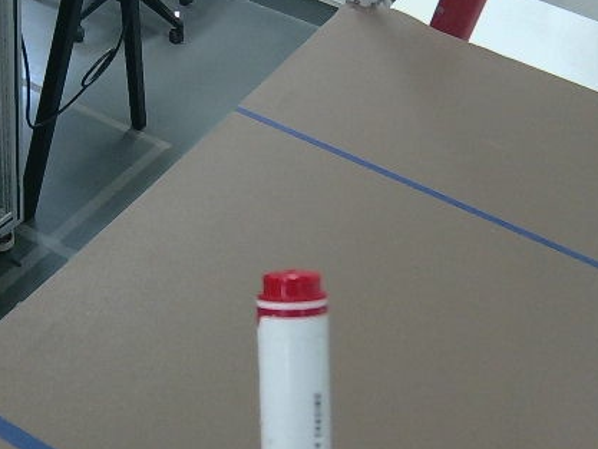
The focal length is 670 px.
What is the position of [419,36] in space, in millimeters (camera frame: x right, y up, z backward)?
(163, 256, -916)

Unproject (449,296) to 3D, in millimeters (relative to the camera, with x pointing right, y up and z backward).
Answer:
(120, -57, -543)

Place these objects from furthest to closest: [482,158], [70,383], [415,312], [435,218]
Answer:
1. [482,158]
2. [435,218]
3. [415,312]
4. [70,383]

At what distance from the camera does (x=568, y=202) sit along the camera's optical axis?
69.3cm

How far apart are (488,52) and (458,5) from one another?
106 mm

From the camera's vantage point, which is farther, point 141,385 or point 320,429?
point 141,385

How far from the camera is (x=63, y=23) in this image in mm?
1483

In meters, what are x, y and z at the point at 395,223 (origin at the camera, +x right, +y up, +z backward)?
(0.085, 0.001, -0.597)

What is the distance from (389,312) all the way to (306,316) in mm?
386

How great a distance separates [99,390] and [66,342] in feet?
0.14

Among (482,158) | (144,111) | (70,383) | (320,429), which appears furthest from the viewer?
(144,111)

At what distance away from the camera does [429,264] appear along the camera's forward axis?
56.7 cm

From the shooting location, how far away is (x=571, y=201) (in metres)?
0.70

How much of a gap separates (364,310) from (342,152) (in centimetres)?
20.3

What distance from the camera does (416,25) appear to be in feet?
3.10

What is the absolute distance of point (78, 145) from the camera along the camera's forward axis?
190.8 cm

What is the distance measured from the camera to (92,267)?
18.40 inches

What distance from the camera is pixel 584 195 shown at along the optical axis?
27.93 inches

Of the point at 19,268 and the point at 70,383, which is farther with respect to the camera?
the point at 19,268

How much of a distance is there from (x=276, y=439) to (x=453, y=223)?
50.6cm

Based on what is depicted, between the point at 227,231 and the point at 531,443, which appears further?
the point at 227,231

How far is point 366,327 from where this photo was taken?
19.47 inches

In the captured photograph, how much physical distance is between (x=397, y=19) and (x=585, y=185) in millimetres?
369
